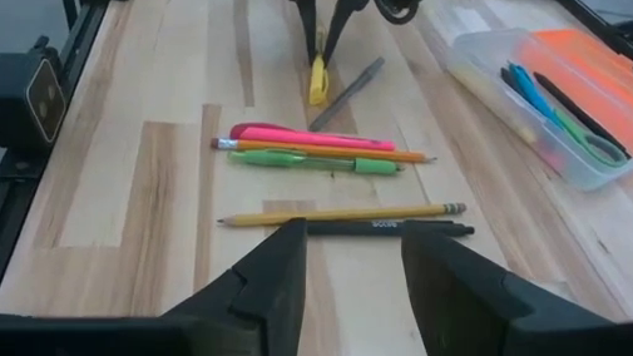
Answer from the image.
measured depth of pixel (x=579, y=197):
371 millimetres
pixel (x=280, y=340) depth from viewpoint:
71 millimetres
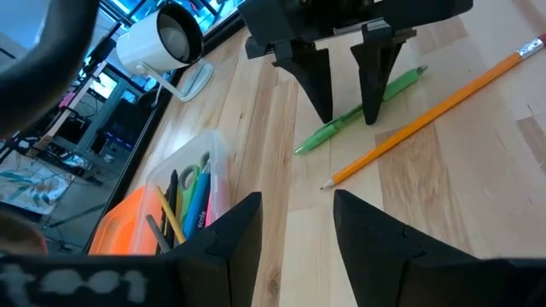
measured depth of pixel (x=14, y=194):
3313 millimetres
pixel (x=474, y=206) depth from viewpoint:
165 millimetres
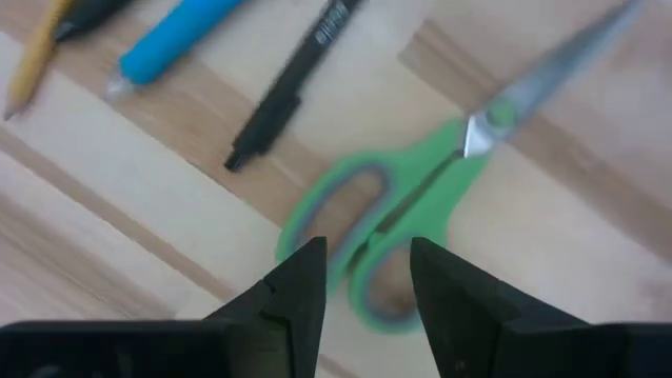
measured depth of pixel (x=193, y=51):
148 millimetres
pixel (x=333, y=79) depth from viewpoint:
149 millimetres
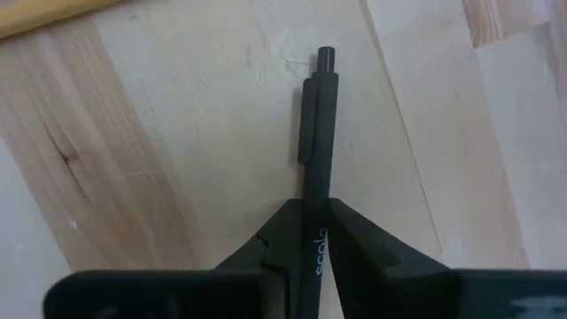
measured depth of pixel (x=140, y=307):
37 millimetres
pixel (x=326, y=290) depth from viewpoint:
116 millimetres
